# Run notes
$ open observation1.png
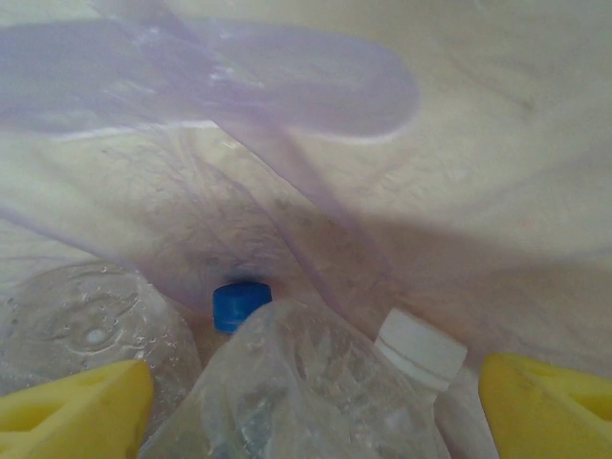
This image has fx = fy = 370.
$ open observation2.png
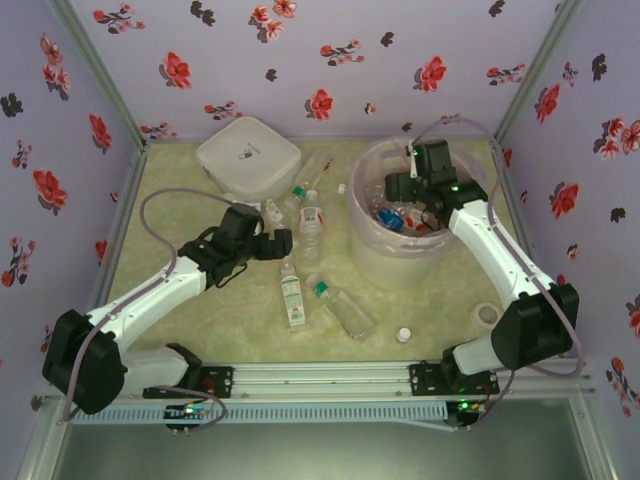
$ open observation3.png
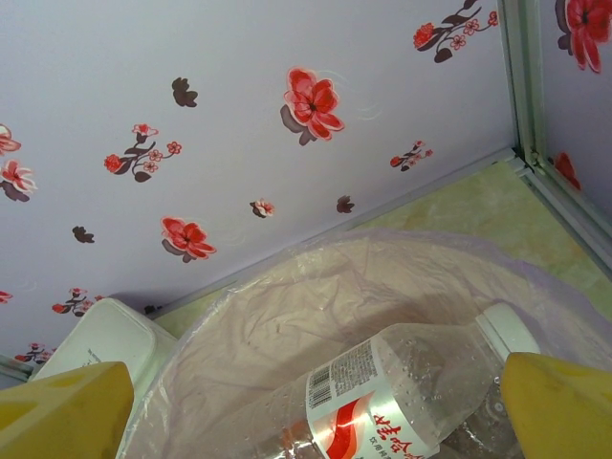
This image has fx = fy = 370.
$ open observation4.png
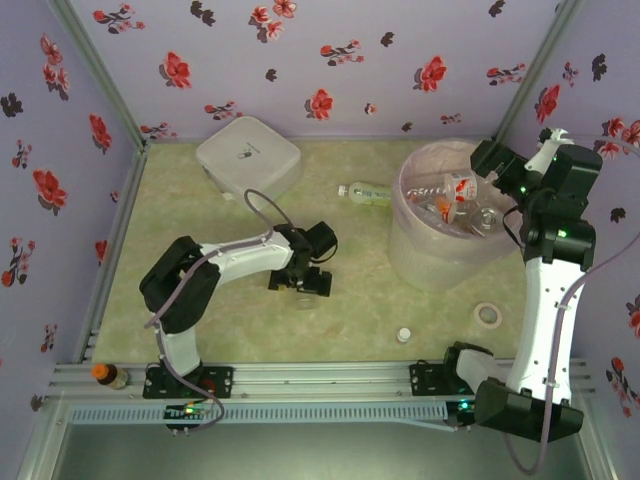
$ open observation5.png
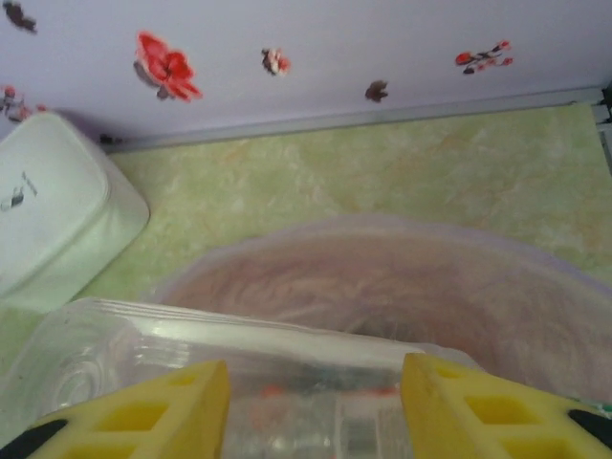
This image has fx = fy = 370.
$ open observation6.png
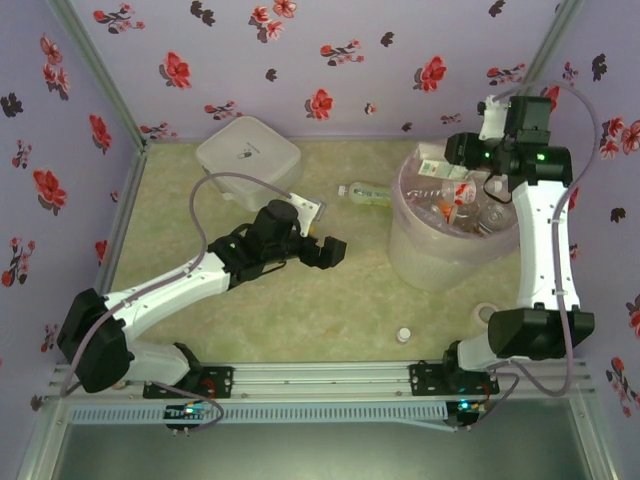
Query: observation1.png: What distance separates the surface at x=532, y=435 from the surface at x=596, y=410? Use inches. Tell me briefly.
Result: roughly 0.5 inches
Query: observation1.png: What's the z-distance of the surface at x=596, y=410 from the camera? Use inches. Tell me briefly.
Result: Depth: 2.7 inches.
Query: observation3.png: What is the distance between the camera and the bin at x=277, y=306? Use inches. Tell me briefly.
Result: Looks like 10.6 inches.
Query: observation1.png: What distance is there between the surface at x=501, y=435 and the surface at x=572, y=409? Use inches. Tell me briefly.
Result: It's about 1.0 inches.
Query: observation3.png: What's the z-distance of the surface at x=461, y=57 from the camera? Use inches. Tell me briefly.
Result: Somewhere near 20.0 inches.
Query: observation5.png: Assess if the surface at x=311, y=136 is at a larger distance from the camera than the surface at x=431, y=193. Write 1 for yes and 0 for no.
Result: 1
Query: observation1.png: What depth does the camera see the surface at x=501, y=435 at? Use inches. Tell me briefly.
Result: I'd say 3.3 inches.
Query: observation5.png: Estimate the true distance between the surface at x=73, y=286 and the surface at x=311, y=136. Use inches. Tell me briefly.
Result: Straight line: 15.7 inches.
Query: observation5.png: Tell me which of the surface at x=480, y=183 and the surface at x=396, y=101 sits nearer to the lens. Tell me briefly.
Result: The surface at x=480, y=183 sits closer.
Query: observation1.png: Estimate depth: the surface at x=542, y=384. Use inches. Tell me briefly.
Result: About 2.8 inches from the camera.
